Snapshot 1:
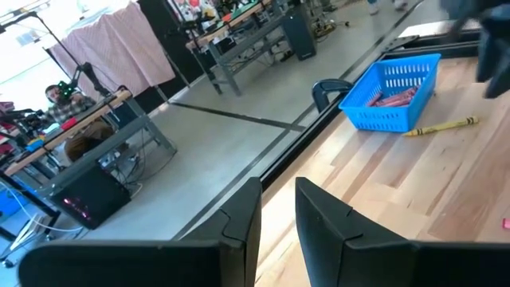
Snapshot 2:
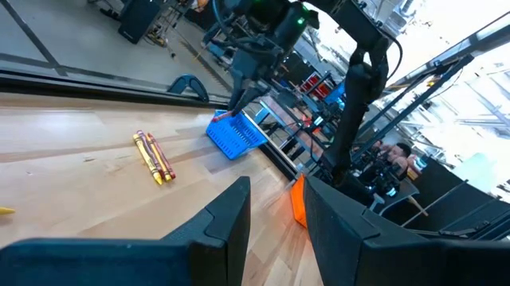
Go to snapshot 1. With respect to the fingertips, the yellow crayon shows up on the right side of the frame.
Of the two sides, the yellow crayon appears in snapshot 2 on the left.
